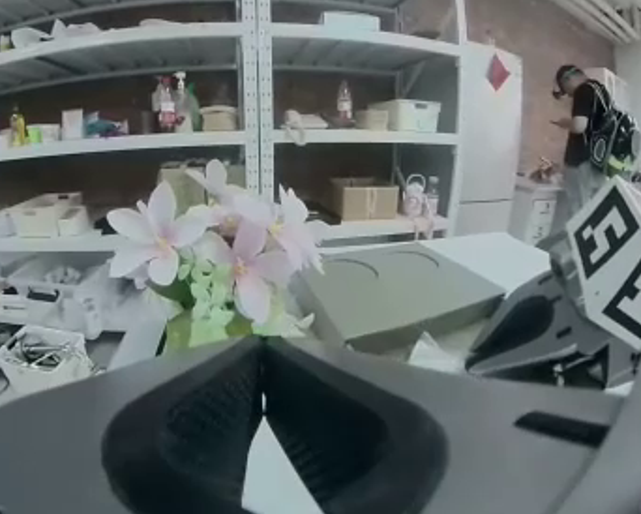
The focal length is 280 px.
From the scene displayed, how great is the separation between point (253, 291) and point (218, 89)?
5.315ft

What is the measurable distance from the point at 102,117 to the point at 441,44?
6.090ft

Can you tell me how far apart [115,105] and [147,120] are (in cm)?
69.5

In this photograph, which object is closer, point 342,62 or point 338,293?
point 338,293

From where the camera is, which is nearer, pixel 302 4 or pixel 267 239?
pixel 267 239

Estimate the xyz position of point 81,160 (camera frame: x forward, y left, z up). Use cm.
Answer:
(123.3, 140.9, 53.6)

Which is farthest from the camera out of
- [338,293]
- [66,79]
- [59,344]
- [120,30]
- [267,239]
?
[66,79]

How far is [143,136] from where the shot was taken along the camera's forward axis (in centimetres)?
84.3

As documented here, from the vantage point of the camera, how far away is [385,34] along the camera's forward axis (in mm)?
963

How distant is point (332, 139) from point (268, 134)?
0.890ft

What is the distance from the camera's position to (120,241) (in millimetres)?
991

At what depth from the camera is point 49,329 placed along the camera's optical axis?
900 millimetres

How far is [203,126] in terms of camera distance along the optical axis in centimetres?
96.0

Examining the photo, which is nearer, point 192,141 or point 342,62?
point 192,141

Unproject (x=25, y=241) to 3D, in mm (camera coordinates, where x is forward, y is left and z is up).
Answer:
(815, 1247, 7)

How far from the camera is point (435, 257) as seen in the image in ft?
1.463

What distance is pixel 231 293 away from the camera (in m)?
0.186

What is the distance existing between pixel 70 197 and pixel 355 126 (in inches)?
58.13

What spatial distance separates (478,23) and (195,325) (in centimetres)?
274.0

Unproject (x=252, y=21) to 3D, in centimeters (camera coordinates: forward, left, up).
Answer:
(79.3, 21.3, 85.6)

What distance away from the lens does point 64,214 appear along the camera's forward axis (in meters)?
0.945

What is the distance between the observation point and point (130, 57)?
88.7cm

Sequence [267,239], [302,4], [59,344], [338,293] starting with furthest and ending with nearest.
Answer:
1. [302,4]
2. [59,344]
3. [338,293]
4. [267,239]
